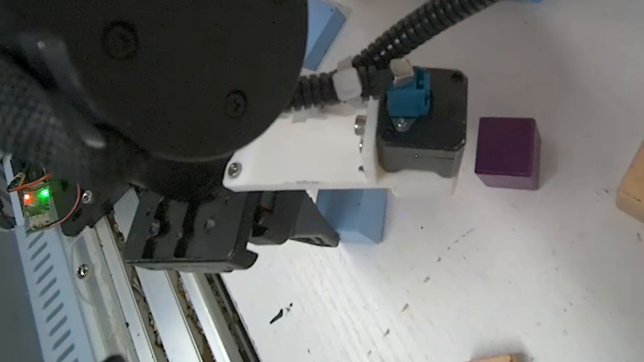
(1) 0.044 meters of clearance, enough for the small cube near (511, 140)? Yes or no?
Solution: yes
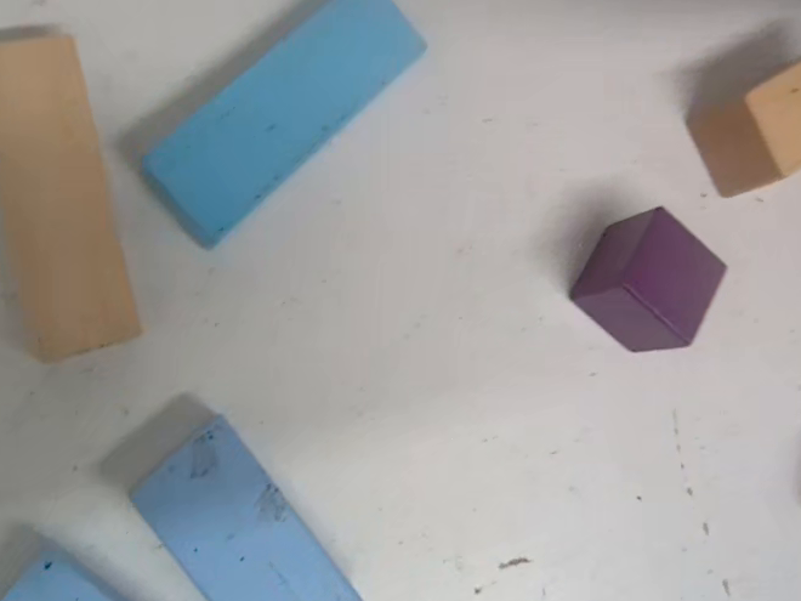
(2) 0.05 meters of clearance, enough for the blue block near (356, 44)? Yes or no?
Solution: yes
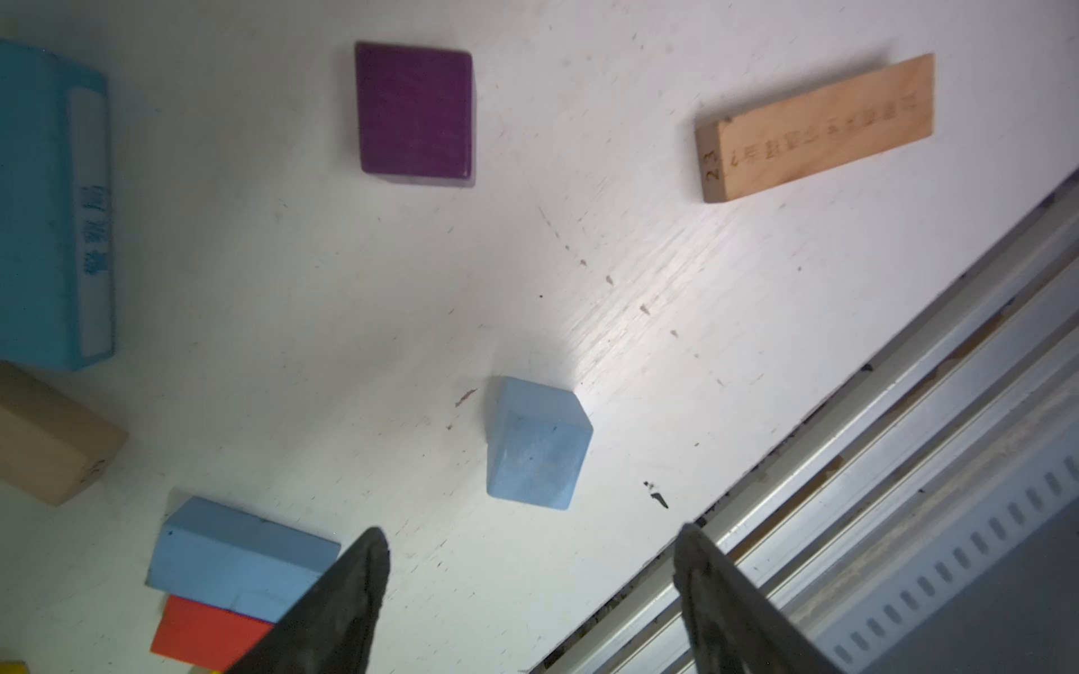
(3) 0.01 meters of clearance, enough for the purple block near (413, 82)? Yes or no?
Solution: no
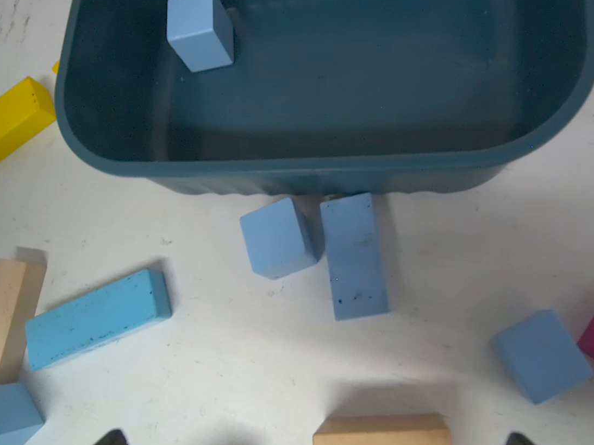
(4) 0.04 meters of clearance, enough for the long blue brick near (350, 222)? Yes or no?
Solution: yes
